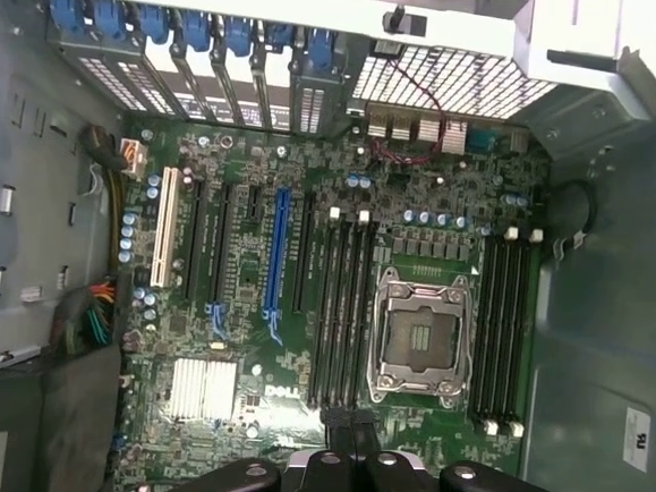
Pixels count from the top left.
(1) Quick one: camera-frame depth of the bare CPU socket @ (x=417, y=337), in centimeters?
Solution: around 34.0 cm
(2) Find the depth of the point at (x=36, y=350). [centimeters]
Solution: around 23.8 cm
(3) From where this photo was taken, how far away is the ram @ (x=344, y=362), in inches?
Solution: around 13.2 in
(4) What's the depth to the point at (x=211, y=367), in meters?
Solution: around 0.325 m
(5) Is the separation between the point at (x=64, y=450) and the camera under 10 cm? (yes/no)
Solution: no
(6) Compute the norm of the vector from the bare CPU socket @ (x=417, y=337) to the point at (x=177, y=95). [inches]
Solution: around 9.4 in
